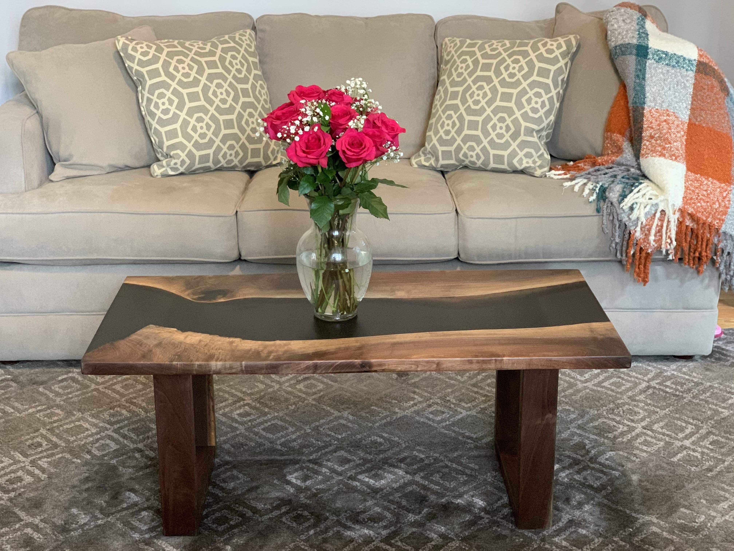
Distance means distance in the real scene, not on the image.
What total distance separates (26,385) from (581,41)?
2.02 metres

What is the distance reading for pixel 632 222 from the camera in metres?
2.05

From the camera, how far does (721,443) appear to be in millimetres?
1812

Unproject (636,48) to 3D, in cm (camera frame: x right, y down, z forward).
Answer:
(82, -69, 232)

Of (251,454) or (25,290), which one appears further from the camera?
(25,290)

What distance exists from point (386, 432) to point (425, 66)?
1.37m

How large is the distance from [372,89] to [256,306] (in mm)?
1303

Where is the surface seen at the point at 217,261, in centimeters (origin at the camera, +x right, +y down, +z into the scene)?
(-41, -4, 212)

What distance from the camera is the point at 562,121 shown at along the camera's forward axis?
254cm

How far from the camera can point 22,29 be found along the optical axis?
8.77ft

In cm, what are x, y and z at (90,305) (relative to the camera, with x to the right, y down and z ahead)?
(-78, 8, 216)

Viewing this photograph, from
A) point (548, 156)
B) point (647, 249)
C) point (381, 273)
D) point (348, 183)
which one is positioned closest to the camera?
point (348, 183)

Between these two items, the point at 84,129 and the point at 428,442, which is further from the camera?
the point at 84,129

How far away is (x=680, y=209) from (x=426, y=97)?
3.20 feet

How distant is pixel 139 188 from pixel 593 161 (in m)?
1.38

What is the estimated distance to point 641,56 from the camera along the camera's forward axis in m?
2.31

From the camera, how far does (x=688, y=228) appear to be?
81.4 inches

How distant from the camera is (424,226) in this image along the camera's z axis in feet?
6.88

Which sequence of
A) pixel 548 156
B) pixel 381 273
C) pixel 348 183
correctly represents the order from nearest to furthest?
1. pixel 348 183
2. pixel 381 273
3. pixel 548 156

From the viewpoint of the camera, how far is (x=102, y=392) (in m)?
2.07

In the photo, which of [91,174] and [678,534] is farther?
[91,174]

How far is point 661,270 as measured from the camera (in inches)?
84.4

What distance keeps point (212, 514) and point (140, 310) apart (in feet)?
1.46
